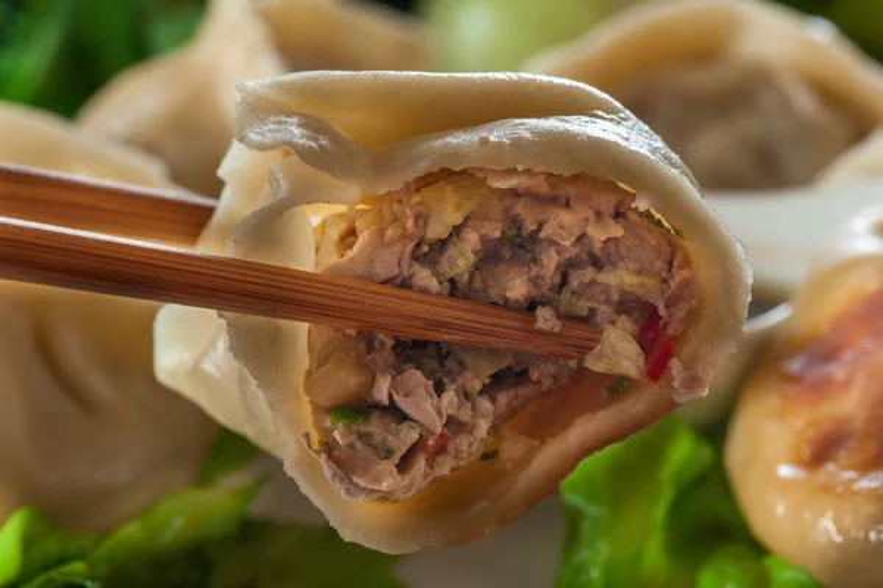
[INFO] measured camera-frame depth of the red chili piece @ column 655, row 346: 107 millimetres
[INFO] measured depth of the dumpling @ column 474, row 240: 104 millimetres
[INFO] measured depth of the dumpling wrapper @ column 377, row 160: 105 millimetres
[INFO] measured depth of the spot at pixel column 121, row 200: 120 millimetres
